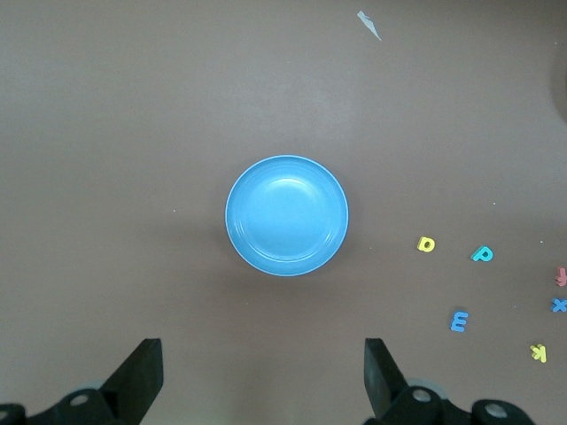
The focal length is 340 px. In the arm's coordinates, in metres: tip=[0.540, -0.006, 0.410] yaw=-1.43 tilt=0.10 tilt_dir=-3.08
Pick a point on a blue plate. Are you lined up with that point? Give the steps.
Blue plate: at (286, 216)
Spot straight below the gripper: (282, 206)
Error right in the picture ≈ 0.007 m
Error up in the picture ≈ -0.016 m
Picture right, in the arm's axes = (cos(yaw), sin(yaw)) = (cos(-1.43), sin(-1.43)) = (0.140, -0.990)
Picture up, in the arm's axes = (-sin(yaw), cos(yaw)) = (0.990, 0.140)
Move = error right × picture right + error up × picture up = 0.007 × (0.140, -0.990) + (-0.016) × (0.990, 0.140) = (-0.015, -0.009) m
Goal = tip + move = (0.540, -0.006) + (-0.015, -0.009) = (0.525, -0.015) m
Distance to move = √((-0.015)² + (-0.009)²) = 0.017 m
Lined up (within 0.02 m)? 0.017 < 0.02, so yes
